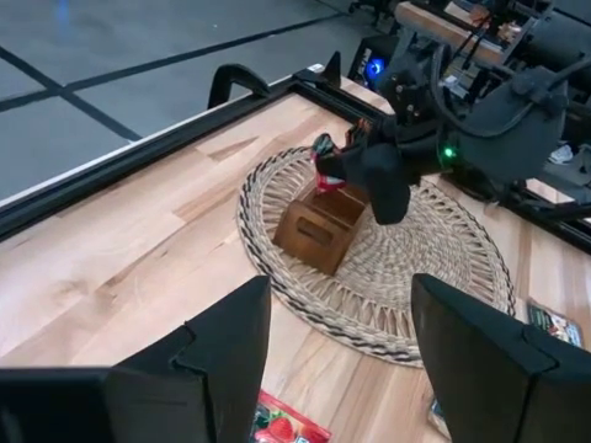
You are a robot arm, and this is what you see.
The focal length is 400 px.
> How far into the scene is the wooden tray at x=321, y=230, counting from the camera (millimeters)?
Approximately 427 mm.
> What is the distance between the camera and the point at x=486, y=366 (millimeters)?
68 mm.
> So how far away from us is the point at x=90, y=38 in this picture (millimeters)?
Roughly 2498 mm from the viewpoint.
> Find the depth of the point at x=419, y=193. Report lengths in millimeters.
Around 620 mm.
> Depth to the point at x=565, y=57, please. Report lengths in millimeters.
Close to 301 mm.
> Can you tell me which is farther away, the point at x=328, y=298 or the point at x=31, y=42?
The point at x=31, y=42 is the more distant one.
